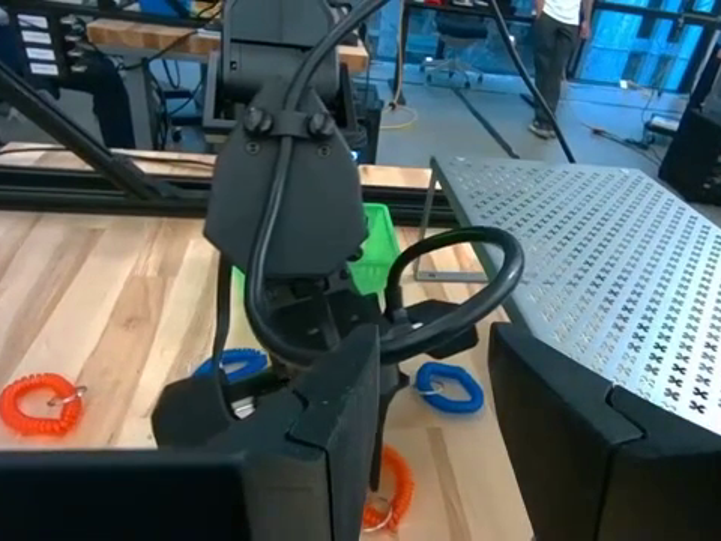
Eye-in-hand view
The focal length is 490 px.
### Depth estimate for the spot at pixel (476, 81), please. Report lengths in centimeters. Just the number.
454.3

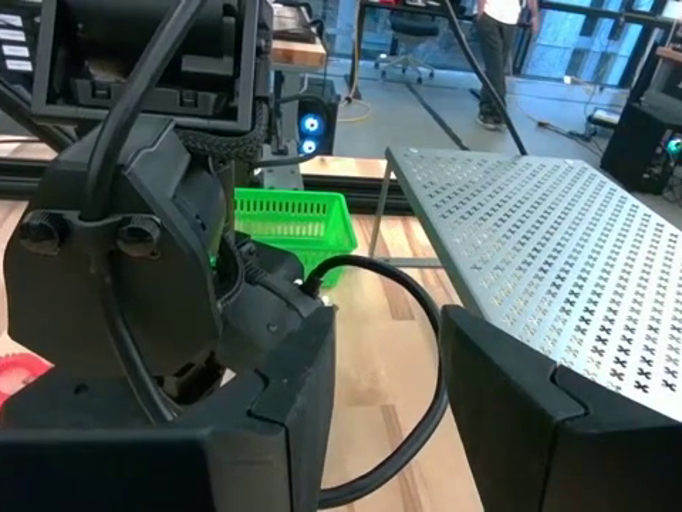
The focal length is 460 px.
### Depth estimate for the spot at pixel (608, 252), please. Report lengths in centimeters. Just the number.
32.7

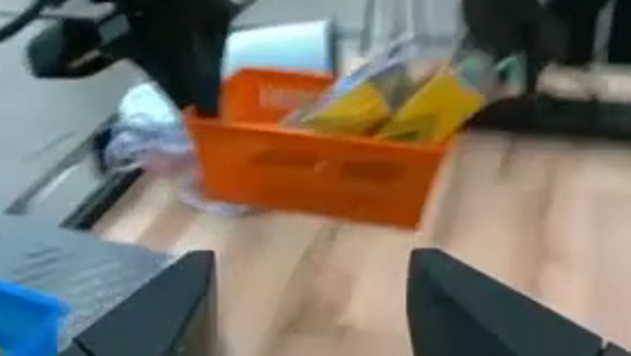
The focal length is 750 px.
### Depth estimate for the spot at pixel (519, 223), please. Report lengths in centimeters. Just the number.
70.2

